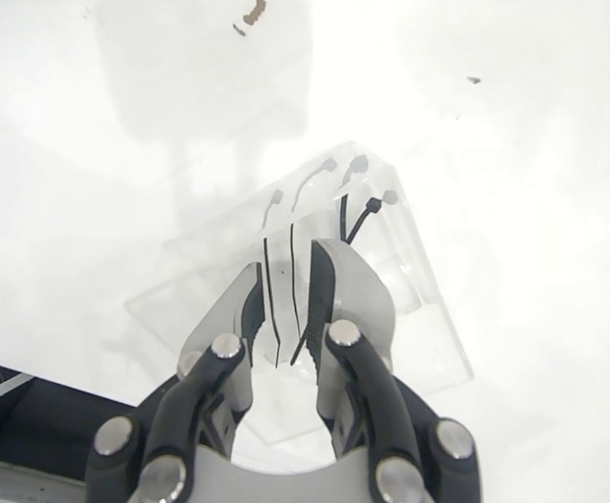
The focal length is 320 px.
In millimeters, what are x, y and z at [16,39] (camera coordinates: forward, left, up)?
(95, 91, 66)

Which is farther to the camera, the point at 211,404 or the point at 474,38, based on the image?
the point at 474,38

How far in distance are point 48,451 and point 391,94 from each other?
58.2 cm

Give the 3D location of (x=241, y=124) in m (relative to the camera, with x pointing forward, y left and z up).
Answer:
(0.111, 0.023, 0.044)

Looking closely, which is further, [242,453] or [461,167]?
[242,453]

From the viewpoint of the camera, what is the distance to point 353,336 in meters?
0.090

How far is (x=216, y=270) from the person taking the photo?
13.7 cm

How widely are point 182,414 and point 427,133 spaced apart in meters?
0.117

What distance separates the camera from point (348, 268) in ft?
0.357

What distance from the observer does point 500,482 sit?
228mm

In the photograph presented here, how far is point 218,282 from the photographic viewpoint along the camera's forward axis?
0.139 metres

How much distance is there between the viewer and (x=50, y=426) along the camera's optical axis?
41.0 cm

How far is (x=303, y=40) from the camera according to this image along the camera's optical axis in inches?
3.98

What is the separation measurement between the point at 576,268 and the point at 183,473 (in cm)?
17.4

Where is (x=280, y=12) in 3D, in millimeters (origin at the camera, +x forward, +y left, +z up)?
(97, 8, 72)

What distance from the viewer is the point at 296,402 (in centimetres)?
17.7

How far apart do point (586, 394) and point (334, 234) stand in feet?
0.599

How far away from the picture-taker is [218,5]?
9.5 centimetres

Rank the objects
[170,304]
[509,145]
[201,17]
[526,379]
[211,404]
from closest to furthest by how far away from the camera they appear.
1. [211,404]
2. [201,17]
3. [509,145]
4. [170,304]
5. [526,379]

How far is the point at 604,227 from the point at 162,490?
180 mm

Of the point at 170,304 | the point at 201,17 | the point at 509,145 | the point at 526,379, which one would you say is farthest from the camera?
the point at 526,379

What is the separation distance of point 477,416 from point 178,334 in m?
0.182

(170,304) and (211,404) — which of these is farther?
(170,304)
